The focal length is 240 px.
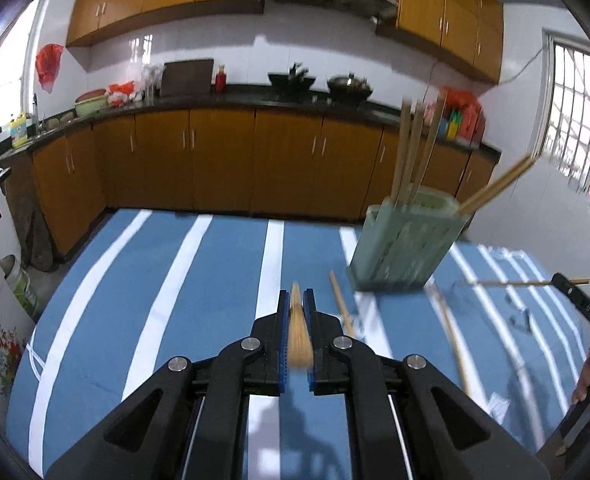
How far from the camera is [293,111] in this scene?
3.835 feet

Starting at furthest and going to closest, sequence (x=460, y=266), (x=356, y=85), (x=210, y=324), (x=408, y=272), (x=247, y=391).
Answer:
(x=356, y=85)
(x=460, y=266)
(x=408, y=272)
(x=210, y=324)
(x=247, y=391)

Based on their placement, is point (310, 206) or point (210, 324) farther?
point (310, 206)

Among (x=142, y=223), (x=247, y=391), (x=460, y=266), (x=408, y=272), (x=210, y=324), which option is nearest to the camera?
(x=247, y=391)

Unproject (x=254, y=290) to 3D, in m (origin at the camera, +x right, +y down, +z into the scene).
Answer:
(-0.053, 0.065, 0.302)

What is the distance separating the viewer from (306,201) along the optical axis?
5.006 feet

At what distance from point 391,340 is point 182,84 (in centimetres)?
195.7

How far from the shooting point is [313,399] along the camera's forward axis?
195mm

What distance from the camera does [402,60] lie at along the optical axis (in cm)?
139.2

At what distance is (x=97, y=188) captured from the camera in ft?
3.967

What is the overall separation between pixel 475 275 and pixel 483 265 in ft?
0.217

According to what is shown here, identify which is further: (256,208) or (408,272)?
(256,208)

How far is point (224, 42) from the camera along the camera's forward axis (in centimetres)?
125.1

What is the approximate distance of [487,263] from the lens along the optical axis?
1.417 ft

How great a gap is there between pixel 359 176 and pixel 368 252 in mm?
1266

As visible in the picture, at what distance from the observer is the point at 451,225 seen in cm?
25.4

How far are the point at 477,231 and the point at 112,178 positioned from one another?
2966 mm

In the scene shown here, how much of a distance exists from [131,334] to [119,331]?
0.061ft

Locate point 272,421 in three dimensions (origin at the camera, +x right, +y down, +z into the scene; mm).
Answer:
(-21, 168, 172)

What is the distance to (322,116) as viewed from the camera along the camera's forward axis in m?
1.198

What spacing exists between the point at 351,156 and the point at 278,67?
91.4cm

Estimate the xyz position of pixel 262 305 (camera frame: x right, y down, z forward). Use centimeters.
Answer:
(-4.0, 8.1, 28.5)

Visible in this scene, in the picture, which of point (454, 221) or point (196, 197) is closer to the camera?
point (454, 221)
